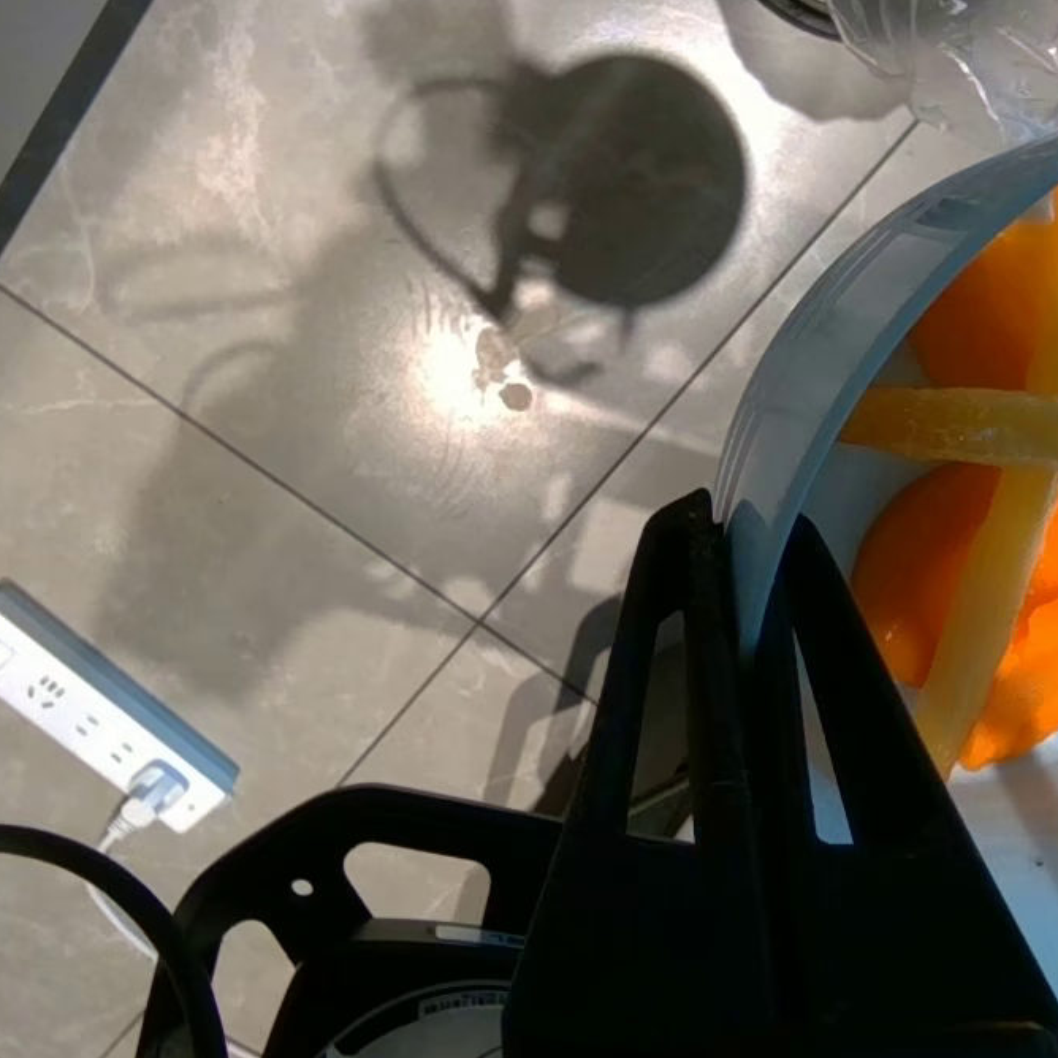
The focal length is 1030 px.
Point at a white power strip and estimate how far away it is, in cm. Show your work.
Position in the image: (15, 648)
Endpoints: (64, 747), (122, 672)
Span in pixels = √((122 - 64)² + (747 - 672)²) = 95 px
Real span ≈ 6.4 cm
Depth = focal length × real span / span in pixels = 1030 × 6.4 / 95 = 69.4 cm
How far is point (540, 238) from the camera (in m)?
0.62
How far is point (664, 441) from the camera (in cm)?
68.0
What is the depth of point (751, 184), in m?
0.62
